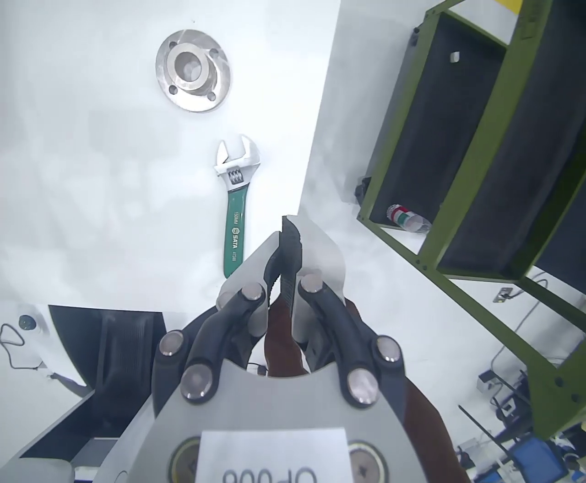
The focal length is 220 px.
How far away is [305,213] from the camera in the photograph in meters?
0.884

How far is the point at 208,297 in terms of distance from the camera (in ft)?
0.881

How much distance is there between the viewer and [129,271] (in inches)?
9.52

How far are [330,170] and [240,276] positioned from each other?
0.803 meters

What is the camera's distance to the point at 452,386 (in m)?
1.681

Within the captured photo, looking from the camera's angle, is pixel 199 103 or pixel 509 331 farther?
pixel 509 331

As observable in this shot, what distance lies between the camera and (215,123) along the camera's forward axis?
19.0 cm

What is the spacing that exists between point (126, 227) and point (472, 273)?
0.746 meters

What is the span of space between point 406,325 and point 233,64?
4.941 ft

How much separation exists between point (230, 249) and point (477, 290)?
164.7 centimetres

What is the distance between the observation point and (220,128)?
19.3 centimetres

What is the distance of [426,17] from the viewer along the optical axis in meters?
0.567

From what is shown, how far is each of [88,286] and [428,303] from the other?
149.3 centimetres

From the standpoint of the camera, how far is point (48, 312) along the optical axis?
1.781 ft

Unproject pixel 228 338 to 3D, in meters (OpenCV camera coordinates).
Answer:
(-0.018, 0.036, 0.073)

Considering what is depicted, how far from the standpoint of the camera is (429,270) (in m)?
0.503

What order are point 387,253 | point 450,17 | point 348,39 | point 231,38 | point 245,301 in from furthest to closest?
1. point 387,253
2. point 348,39
3. point 450,17
4. point 231,38
5. point 245,301

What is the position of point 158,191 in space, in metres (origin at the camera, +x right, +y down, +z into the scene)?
(-0.120, -0.039, 0.210)

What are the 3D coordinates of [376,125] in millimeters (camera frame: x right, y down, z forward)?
(342, -394, 791)

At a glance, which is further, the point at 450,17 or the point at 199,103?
the point at 450,17

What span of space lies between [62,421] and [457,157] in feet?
4.693

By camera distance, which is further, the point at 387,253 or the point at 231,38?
the point at 387,253

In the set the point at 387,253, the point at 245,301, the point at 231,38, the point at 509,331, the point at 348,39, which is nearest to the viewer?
the point at 245,301
